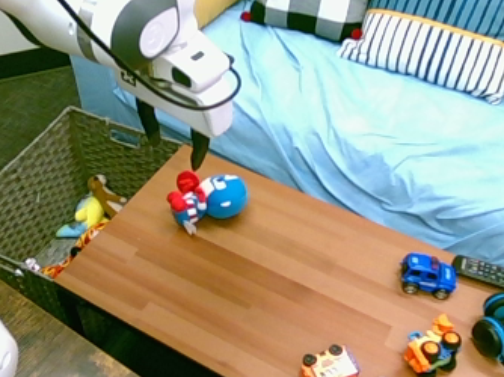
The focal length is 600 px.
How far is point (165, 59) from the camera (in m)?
0.685
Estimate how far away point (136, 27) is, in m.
0.633
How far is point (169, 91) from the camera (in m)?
0.819
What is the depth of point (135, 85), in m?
0.867
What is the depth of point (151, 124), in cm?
91.9
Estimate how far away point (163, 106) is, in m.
0.848
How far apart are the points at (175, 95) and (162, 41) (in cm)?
15.4
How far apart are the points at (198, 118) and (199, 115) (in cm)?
0.8
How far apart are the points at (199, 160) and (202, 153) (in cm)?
1.5
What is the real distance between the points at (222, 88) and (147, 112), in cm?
17.1
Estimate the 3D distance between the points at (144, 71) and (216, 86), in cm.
13.5
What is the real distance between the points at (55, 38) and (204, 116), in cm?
21.8
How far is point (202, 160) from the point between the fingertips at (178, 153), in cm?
4.9
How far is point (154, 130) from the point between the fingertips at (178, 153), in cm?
5.1
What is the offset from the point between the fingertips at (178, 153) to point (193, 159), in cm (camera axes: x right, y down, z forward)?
2.5, 1.3, -4.3
